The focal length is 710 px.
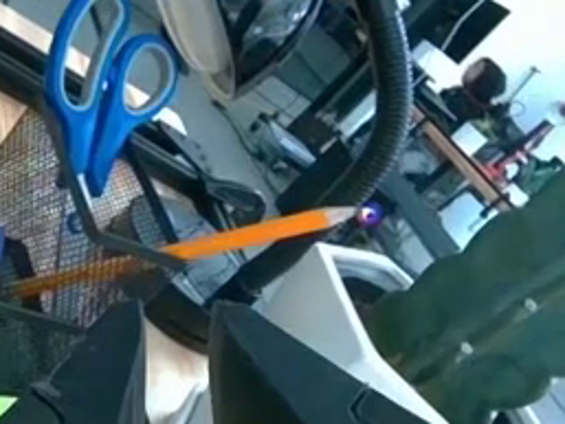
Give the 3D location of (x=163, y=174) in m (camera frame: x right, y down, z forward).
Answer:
(-0.105, -0.033, 0.619)

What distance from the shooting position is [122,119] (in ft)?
1.128

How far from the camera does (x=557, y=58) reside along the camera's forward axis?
193.40 inches

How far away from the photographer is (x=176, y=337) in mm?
451

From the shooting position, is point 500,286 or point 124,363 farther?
point 500,286

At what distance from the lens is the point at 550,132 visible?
409.7cm

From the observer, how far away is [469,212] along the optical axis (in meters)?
3.842

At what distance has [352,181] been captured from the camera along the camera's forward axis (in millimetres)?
458

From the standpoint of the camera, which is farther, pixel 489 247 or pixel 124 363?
pixel 489 247

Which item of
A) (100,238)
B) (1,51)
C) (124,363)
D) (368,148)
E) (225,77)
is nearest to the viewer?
(124,363)

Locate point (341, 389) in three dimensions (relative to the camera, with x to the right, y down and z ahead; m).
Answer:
(0.006, 0.019, 0.079)

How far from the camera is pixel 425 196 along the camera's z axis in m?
3.864

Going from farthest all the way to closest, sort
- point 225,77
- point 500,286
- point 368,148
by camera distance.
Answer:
1. point 368,148
2. point 225,77
3. point 500,286

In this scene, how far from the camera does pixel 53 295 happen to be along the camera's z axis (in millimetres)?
302

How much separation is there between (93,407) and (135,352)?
0.016 meters

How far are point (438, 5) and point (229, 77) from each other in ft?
12.493

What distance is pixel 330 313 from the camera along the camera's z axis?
0.980 ft

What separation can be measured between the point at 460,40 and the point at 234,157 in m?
1.287

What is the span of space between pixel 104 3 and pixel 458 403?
24.0 cm

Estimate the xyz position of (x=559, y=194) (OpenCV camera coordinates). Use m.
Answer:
(0.104, -0.007, 0.307)

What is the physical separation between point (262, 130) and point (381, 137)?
3.677 meters

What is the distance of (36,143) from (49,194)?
29 millimetres
